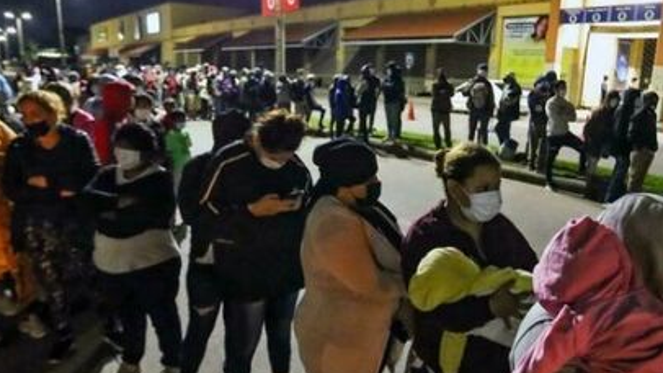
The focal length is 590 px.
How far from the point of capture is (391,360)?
8.95 feet

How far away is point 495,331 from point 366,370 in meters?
0.69

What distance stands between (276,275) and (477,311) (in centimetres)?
139

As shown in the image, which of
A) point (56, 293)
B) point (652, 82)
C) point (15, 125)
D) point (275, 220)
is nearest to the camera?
point (275, 220)

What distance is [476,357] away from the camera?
2.09m

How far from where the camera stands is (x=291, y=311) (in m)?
3.34

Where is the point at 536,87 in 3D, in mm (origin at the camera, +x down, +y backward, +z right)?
(-1789, -10721, 3722)

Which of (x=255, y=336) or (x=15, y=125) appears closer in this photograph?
(x=255, y=336)

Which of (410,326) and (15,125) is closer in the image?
(410,326)

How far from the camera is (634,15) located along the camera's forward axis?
2275 centimetres

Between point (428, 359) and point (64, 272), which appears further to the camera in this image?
point (64, 272)

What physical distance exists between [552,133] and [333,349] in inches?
318

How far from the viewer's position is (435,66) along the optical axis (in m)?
33.4

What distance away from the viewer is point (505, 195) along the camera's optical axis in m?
9.14

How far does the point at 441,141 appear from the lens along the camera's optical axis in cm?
1370

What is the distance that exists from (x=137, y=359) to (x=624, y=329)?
10.4 ft

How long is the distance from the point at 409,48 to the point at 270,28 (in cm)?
1553

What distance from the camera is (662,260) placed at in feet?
4.69

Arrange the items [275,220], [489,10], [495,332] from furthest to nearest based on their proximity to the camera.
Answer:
[489,10], [275,220], [495,332]

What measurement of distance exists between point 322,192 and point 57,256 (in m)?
2.45

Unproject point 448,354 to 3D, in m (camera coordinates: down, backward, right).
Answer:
(0.60, -2.08, 0.42)

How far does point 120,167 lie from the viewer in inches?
139

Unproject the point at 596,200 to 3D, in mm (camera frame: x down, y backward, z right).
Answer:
(214, -8988, 4087)
